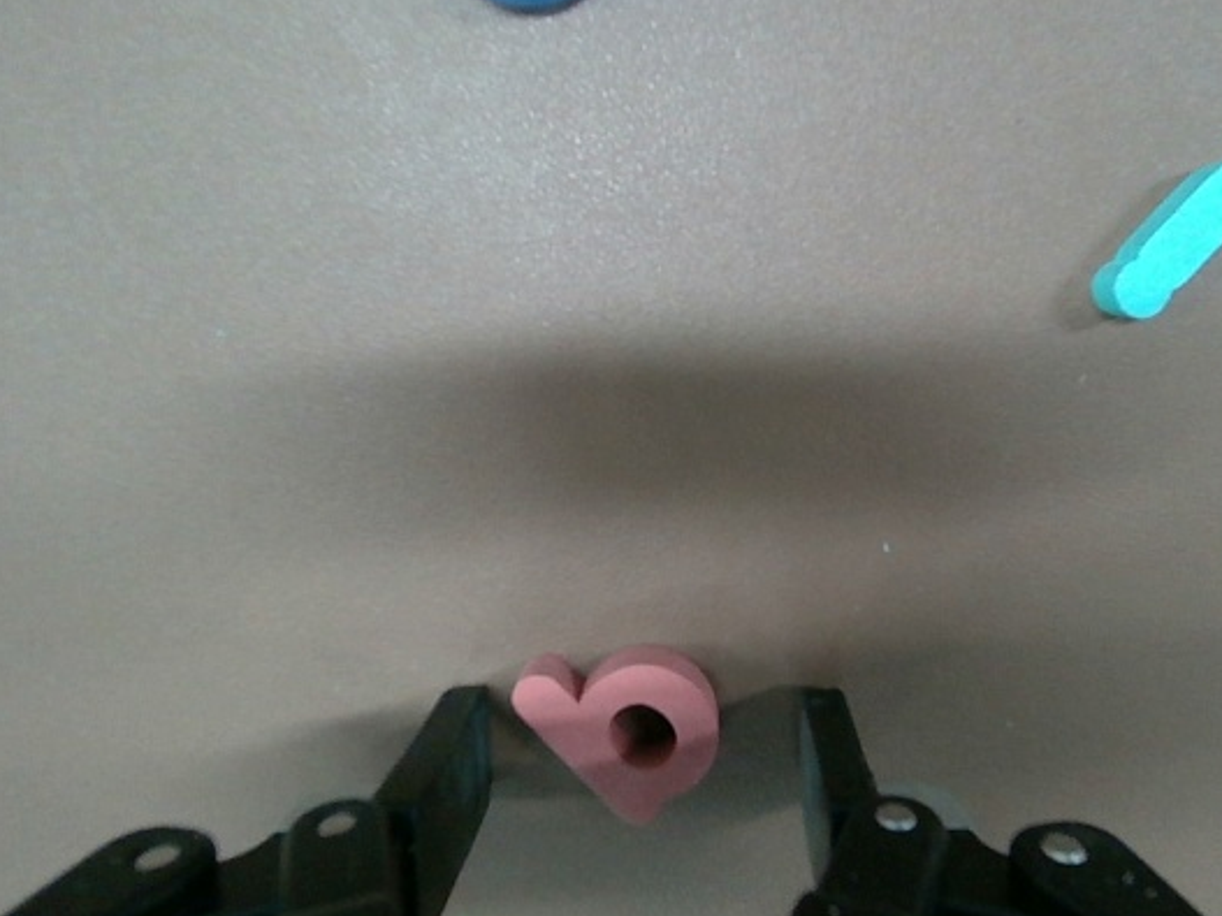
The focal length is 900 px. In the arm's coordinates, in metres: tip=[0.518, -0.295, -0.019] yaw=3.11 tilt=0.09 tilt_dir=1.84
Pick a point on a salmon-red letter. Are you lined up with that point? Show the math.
Salmon-red letter: at (622, 724)
Spot straight below the gripper: (641, 734)
Error right in the picture ≈ -0.002 m
Error up in the picture ≈ 0.009 m
Picture right, in the arm's axes = (cos(yaw), sin(yaw)) = (cos(3.11), sin(3.11)) = (-1.000, 0.032)
Picture up, in the arm's axes = (-sin(yaw), cos(yaw)) = (-0.032, -1.000)
Move = error right × picture right + error up × picture up = -0.002 × (-1.000, 0.032) + 0.009 × (-0.032, -1.000) = (0.002, -0.009) m
Goal = tip + move = (0.518, -0.295) + (0.002, -0.009) = (0.520, -0.304) m
Length of the move = √(0.002² + (-0.009)²) = 0.009 m
Lined up (within 0.02 m)? 0.009 < 0.02, so yes
